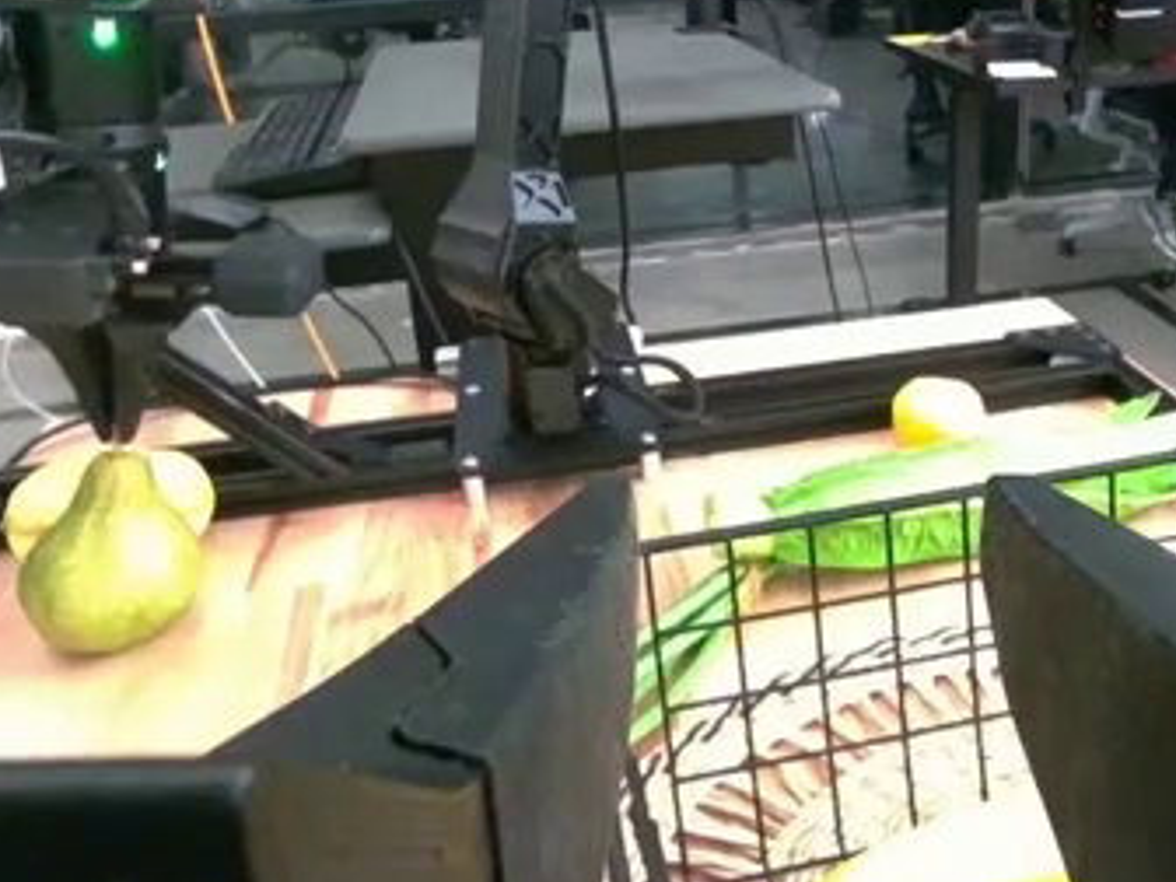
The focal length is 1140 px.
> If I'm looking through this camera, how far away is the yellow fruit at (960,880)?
0.354 m
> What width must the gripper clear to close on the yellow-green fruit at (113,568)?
0.070 m
